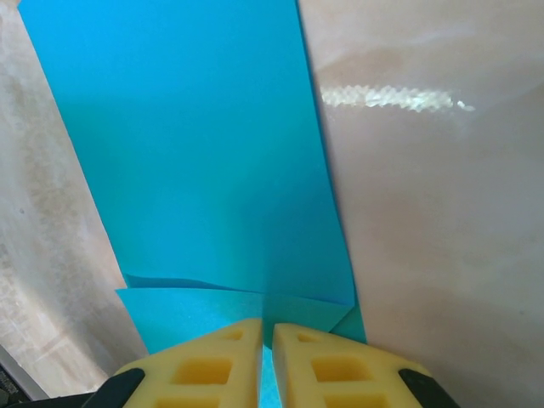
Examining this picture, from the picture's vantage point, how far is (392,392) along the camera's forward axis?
2.21 inches

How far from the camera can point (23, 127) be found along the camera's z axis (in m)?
0.149

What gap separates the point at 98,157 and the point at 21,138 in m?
0.070

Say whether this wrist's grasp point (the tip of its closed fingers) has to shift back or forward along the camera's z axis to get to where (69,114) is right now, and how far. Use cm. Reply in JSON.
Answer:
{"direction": "forward", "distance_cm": 2.7}

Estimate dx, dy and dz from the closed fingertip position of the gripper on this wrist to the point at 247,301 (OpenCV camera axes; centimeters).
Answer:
(-0.7, -1.0, -0.2)

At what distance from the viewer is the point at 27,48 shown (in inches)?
4.99

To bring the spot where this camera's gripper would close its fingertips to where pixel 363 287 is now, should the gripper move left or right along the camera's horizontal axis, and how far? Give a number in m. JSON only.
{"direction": "right", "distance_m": 0.019}

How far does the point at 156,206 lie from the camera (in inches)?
4.10

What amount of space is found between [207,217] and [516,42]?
7.4 cm

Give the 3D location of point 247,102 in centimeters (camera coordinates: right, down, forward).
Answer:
(-0.5, -2.3, 7.3)

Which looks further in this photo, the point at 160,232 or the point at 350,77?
the point at 160,232

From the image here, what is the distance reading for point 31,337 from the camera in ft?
0.822

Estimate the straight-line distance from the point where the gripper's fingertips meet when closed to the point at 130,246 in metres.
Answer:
0.063

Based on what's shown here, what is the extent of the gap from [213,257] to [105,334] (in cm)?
10.6

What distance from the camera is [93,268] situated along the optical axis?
150mm

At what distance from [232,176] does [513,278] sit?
0.196 feet

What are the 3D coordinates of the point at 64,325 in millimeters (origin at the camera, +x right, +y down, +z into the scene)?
(-124, 70, 197)

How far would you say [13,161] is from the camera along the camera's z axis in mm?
169

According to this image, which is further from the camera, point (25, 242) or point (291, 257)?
point (25, 242)

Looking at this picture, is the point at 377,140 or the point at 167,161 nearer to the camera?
the point at 377,140

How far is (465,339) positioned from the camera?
62mm

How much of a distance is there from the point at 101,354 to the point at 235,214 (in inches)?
5.57

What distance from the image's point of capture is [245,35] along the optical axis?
0.222 ft

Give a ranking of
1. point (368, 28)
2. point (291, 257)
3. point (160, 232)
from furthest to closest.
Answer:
1. point (160, 232)
2. point (291, 257)
3. point (368, 28)

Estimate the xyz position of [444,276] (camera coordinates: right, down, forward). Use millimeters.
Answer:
(32, 13, 61)

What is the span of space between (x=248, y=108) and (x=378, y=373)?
0.195 ft

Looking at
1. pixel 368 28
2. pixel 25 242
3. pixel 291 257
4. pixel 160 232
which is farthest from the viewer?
pixel 25 242
